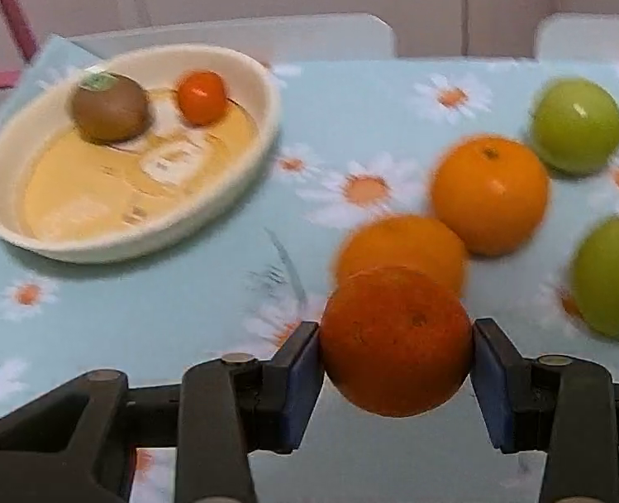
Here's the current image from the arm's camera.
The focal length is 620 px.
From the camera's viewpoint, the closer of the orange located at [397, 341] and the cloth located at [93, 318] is the orange.
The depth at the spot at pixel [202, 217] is 33 cm.
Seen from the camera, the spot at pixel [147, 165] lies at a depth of 39 cm.
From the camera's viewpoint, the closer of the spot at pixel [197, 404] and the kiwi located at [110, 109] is the spot at pixel [197, 404].
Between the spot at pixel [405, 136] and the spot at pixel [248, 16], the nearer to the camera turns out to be the spot at pixel [405, 136].
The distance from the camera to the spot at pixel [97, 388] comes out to 10 cm.
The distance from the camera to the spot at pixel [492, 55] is 134 cm.
